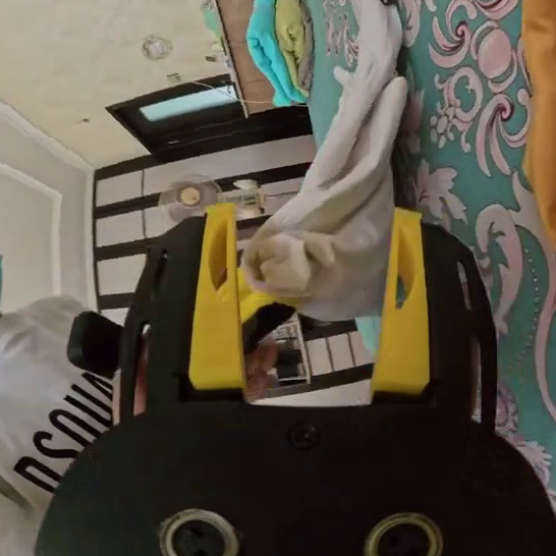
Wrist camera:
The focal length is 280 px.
Input: closer to camera: the surface at column 487, row 86 or the surface at column 104, row 76?
Output: surface at column 487, row 86
Input: Is the surface at column 179, row 198 further back in the scene than the surface at column 254, row 206? Yes or no?
Output: no
Input: Tell me how far into the scene the surface at column 339, row 335 sits, measured from the camera. Answer in metres. Just the number.
Output: 2.85
Input: What's the spatial distance between the surface at column 79, row 115 and the surface at column 254, row 206, in metres? Just the number.
Output: 1.95
Input: What's the range from the camera to the surface at column 79, row 115, in metres? Just the number.
Output: 2.04
Input: Estimate the camera's range to the surface at column 189, row 193. Answer in metres. Just the number.
Output: 1.84
